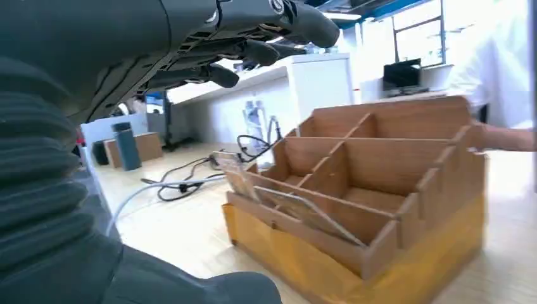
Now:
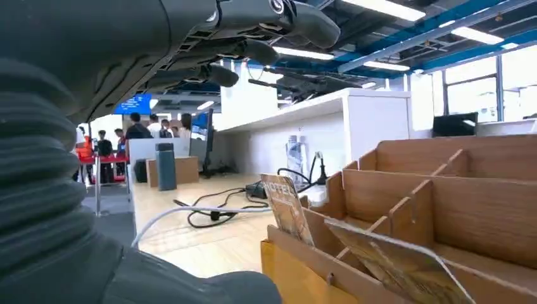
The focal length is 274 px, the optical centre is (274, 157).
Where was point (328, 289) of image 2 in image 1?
[271, 231]
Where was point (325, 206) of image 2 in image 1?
[274, 168]
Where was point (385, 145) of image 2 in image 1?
[317, 112]
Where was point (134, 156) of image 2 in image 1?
[90, 139]
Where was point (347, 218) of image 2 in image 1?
[291, 176]
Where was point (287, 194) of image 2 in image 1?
[235, 167]
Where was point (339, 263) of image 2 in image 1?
[276, 213]
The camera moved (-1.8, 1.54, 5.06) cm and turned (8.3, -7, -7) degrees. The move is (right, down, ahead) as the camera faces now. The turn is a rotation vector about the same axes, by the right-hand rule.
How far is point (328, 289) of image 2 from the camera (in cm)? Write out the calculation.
In image 1: (271, 231)
Lens distortion: small
Without the rotation = (271, 231) rotated by (-8.3, 7, 7) degrees = (293, 277)
Disparity in x = 293 - 328 = -35 px
Pixels from centre = 293 - 274 = 19 px
Depth = (focal length * move right - pixels from centre * move ahead) / disparity = (274 * (-1.8) - 19 * 5.06) / (-35) = (-493.2 - 96.14) / (-35) = -589.34 / (-35) = 16.8 cm
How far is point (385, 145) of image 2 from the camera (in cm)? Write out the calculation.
In image 1: (317, 112)
Lens distortion: small
Without the rotation = (317, 112) rotated by (-8.3, 7, 7) degrees = (354, 159)
Disparity in x = 354 - 385 = -31 px
Pixels from centre = 354 - 274 = 80 px
Depth = (focal length * move right - pixels from centre * move ahead) / disparity = (274 * (-1.8) - 80 * 5.06) / (-31) = (-493.2 - 404.8) / (-31) = -898 / (-31) = 29.0 cm
